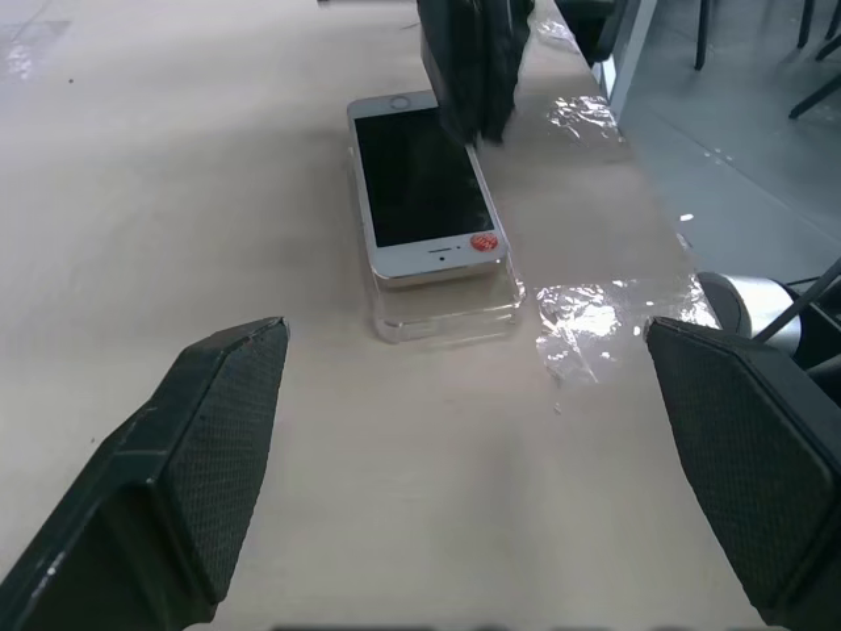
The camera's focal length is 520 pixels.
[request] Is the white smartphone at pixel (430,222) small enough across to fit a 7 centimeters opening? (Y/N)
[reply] Y
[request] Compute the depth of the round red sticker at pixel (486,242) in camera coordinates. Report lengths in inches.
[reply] around 8.1 inches
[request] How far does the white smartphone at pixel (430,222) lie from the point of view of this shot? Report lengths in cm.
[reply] around 21.2 centimeters
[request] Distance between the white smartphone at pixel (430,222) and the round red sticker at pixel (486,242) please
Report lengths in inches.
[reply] around 1.0 inches
